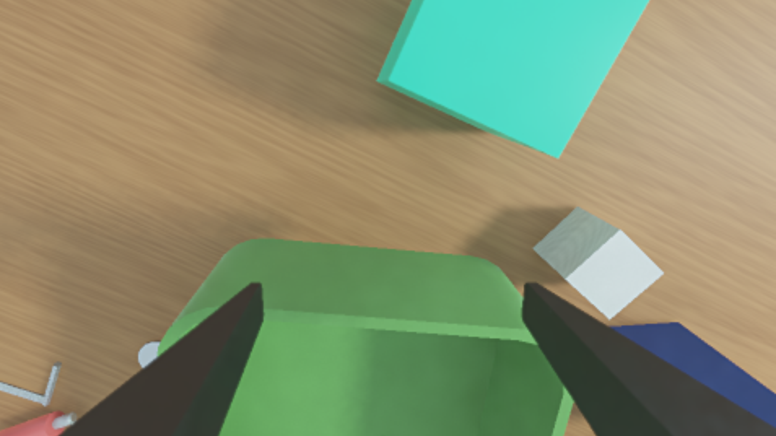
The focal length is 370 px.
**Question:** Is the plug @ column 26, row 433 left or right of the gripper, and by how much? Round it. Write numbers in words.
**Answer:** Left by nineteen centimetres

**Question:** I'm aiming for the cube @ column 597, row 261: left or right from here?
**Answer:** Right

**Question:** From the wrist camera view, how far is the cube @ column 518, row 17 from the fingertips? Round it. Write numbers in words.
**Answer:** Nine centimetres

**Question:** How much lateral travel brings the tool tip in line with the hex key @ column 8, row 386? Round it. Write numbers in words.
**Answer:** Left by twenty centimetres

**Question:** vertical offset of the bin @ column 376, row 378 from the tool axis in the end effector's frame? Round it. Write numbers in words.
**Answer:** Down by nine centimetres

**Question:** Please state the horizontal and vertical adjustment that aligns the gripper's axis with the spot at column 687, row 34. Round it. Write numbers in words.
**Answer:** Right by thirteen centimetres; up by nine centimetres

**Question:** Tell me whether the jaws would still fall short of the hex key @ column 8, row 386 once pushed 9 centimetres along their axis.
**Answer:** Nope

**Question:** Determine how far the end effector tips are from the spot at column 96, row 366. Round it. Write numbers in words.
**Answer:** Eighteen centimetres

